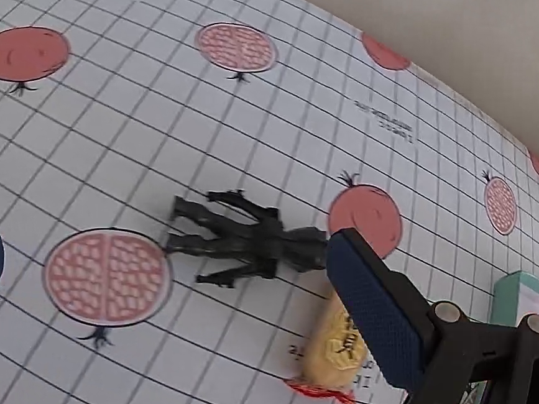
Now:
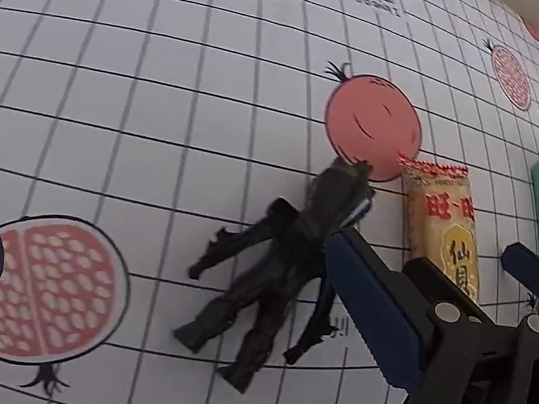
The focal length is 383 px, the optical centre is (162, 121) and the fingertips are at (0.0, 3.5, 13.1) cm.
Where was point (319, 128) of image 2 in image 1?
[322, 217]
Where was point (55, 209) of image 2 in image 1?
[135, 227]
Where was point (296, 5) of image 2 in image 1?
[331, 122]
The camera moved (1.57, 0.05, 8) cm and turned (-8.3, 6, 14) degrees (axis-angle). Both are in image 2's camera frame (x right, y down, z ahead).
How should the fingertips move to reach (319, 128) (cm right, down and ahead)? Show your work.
In image 1: (322, 217)
Lens distortion: too large to triangulate
Depth by eye ≈ 18.0 cm
Right of the camera ≈ 7.8 cm
Down from the camera ≈ 0.4 cm
From the fingertips = (right, down, depth) - fingertips = (7.8, 0.4, 18.0) - (0.0, 3.5, 13.1) = (7.8, -3.1, 4.9) cm
Between the fingers? no
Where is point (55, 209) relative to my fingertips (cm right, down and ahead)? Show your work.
In image 1: (135, 227)
Lens distortion: too large to triangulate
Depth by eye ≈ 14.8 cm
Right of the camera ≈ -4.3 cm
Down from the camera ≈ 3.5 cm
From the fingertips = (right, down, depth) - fingertips = (-4.3, 3.5, 14.8) - (0.0, 3.5, 13.1) = (-4.3, 0.0, 1.7) cm
Between the fingers? no
